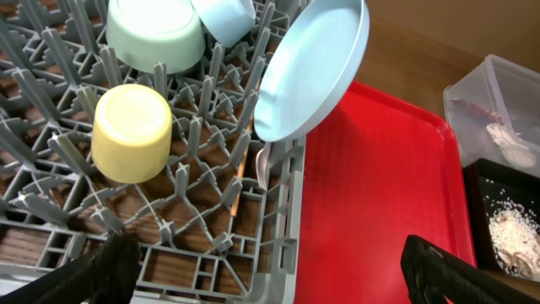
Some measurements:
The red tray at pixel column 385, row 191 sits 36.8 cm from the gripper's fingertips.
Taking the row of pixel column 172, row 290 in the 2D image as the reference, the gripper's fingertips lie above it.
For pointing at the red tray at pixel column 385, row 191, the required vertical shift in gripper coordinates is down.
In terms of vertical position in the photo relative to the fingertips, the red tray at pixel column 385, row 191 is further up.
